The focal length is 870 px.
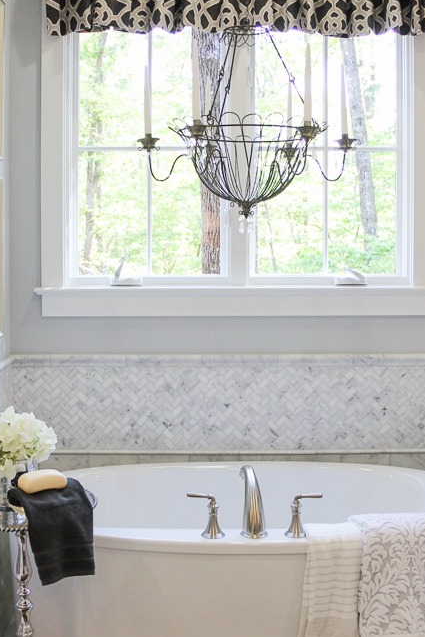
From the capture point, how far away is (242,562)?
2473 mm

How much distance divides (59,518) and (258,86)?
1936mm

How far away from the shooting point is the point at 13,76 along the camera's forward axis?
3.39 m

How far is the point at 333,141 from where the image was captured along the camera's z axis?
11.5ft

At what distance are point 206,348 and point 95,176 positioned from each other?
829 millimetres

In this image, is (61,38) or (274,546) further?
(61,38)

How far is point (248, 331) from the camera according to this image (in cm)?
343

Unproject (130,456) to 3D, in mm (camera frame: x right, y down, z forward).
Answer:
(-323, 544, 3415)

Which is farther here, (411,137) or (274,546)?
(411,137)

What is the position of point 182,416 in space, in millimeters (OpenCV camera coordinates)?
(-118, 386, 3406)

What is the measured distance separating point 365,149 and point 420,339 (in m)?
0.80

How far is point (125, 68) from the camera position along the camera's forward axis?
3.51 meters

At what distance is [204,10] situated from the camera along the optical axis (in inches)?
129

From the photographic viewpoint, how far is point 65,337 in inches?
136

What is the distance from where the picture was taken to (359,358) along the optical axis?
3394 millimetres

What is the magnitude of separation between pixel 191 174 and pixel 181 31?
545mm

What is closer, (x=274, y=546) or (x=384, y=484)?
(x=274, y=546)

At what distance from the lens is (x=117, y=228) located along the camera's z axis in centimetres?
353

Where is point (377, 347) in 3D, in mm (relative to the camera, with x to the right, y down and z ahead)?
(656, 116, 3434)

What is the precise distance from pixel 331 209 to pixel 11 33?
1.42 meters

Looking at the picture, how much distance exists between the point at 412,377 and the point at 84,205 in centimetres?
148
